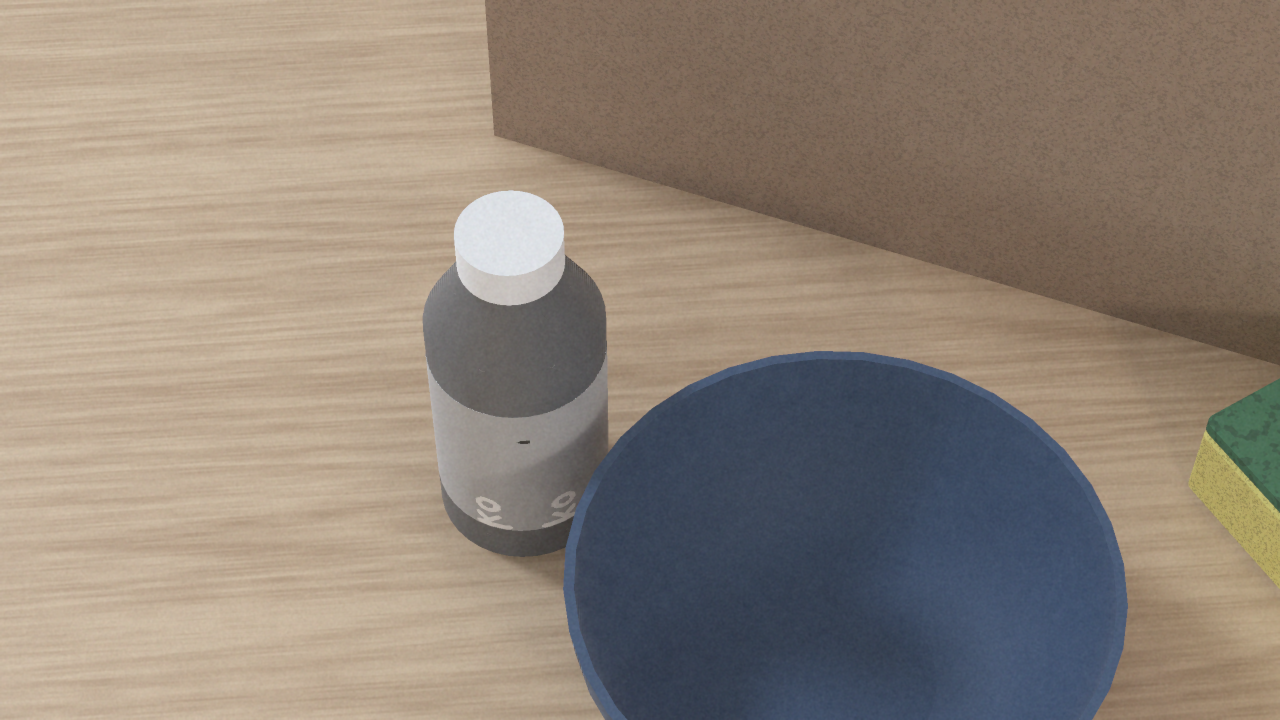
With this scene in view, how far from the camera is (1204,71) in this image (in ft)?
2.363

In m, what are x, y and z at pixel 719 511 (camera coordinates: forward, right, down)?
(0.751, 0.024, 0.046)

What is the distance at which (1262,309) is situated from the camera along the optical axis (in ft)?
2.590

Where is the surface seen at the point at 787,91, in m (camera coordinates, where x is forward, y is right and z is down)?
(0.792, 0.047, -0.085)

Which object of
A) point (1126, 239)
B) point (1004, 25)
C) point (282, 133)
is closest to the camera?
point (1004, 25)

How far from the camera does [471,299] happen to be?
0.686 meters

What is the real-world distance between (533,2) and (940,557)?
222 millimetres

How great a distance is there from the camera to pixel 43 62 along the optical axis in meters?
0.886

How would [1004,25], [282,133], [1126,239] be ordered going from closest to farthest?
[1004,25] < [1126,239] < [282,133]

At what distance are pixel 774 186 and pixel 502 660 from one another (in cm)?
19.2

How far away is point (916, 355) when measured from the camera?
0.809 metres

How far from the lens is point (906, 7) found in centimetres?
74.4

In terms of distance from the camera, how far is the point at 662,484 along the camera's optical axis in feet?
2.419

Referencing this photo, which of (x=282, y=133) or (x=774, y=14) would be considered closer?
(x=774, y=14)

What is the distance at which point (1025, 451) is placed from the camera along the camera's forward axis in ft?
2.379

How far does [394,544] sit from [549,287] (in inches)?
4.92

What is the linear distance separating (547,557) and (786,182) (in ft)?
0.511

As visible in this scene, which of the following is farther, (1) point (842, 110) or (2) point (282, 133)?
(2) point (282, 133)

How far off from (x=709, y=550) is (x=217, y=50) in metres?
0.278

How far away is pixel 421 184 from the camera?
85.2 centimetres

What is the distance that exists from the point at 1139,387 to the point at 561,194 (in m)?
0.204

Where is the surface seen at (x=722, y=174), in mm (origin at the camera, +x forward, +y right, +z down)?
(836, 28, -62)
